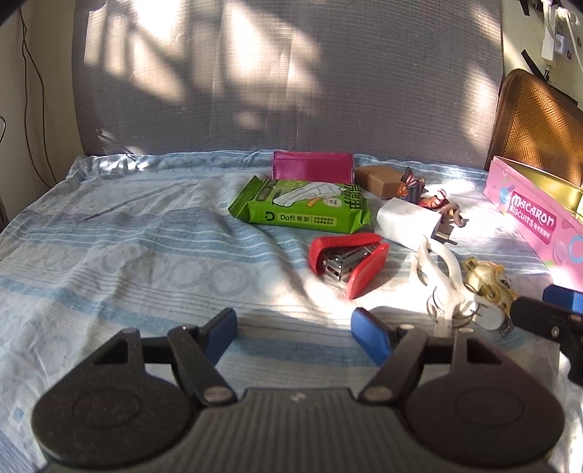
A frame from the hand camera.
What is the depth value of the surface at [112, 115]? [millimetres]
Roughly 355 mm.

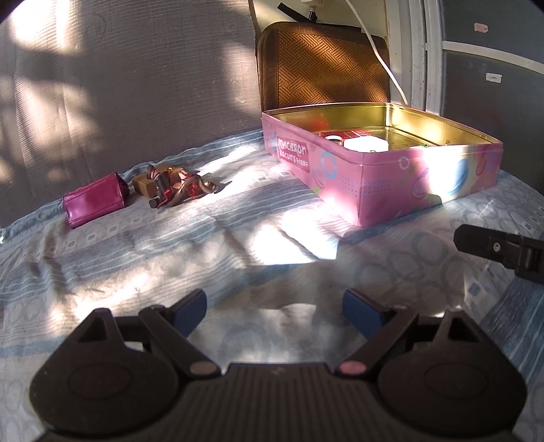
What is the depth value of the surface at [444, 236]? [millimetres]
Roughly 197 mm.

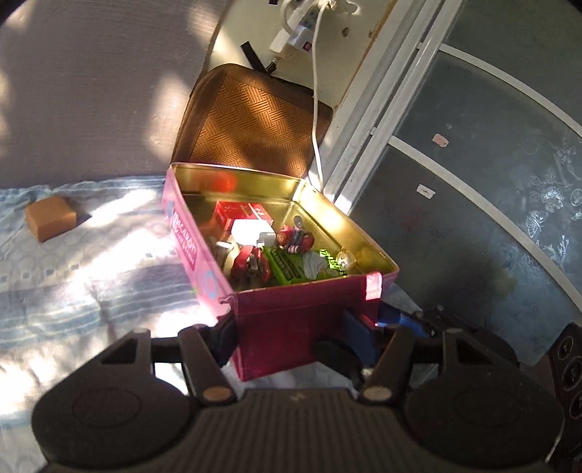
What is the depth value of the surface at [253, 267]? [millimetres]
Roughly 344 mm.

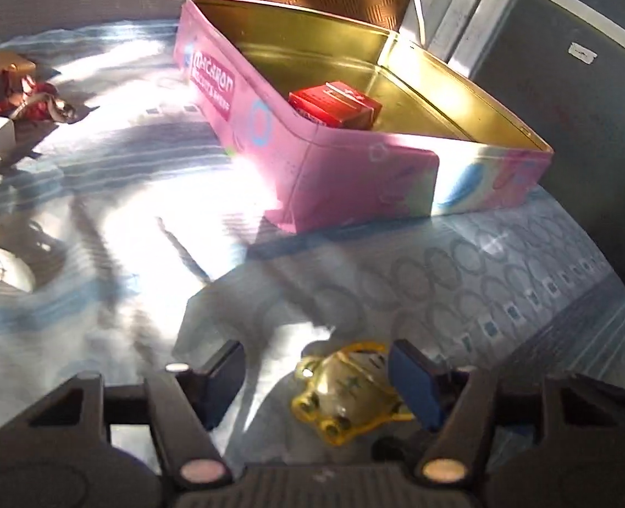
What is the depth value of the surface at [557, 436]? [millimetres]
Roughly 61 mm.

